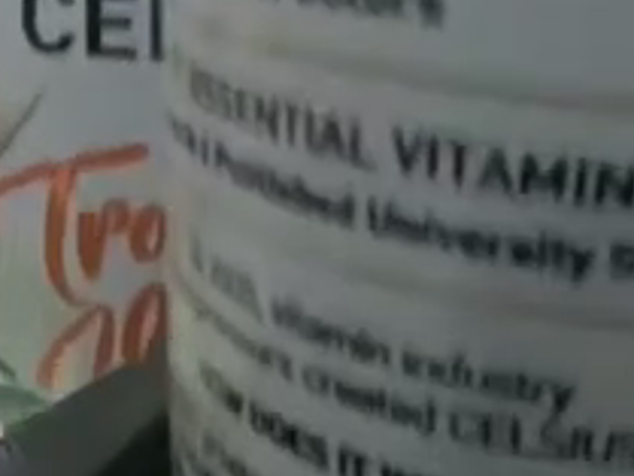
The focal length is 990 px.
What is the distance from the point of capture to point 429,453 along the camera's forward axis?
5.9 centimetres

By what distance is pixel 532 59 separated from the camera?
4.9cm

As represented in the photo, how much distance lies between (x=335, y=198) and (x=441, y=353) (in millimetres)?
11

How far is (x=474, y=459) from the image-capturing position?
58 millimetres

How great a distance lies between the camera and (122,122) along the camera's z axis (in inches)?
3.69

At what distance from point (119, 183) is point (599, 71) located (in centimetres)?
5.7

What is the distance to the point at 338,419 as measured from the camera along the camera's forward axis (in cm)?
6.2

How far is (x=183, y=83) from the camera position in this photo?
0.216 ft

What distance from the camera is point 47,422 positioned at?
0.081m

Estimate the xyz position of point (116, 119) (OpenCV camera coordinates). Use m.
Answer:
(-0.018, -0.011, 0.094)

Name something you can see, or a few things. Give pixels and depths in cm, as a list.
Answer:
- can [593, 183]: 5.1 cm

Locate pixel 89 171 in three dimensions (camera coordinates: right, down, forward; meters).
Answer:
(-0.021, -0.006, 0.096)

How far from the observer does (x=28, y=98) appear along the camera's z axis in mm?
95

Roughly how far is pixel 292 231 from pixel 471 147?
13 mm
